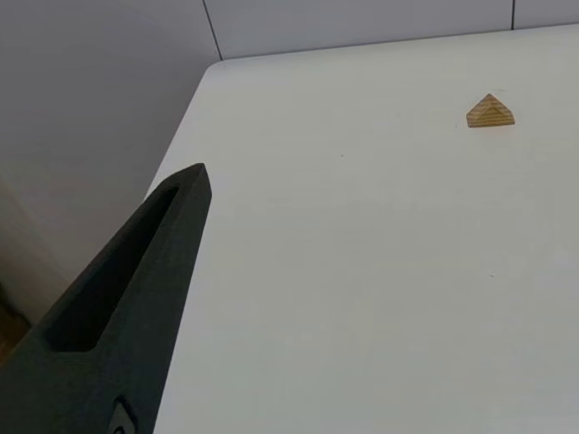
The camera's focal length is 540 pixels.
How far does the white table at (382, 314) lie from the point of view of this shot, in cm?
Around 38.8 centimeters.
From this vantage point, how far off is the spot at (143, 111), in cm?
Around 83.5 centimeters.
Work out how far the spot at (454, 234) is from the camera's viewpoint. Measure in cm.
About 42.8 centimeters.
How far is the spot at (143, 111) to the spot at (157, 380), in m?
Close to 0.786 meters.
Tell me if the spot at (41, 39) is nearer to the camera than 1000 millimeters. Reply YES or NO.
YES
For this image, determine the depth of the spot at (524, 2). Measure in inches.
Estimated at 25.5 inches.
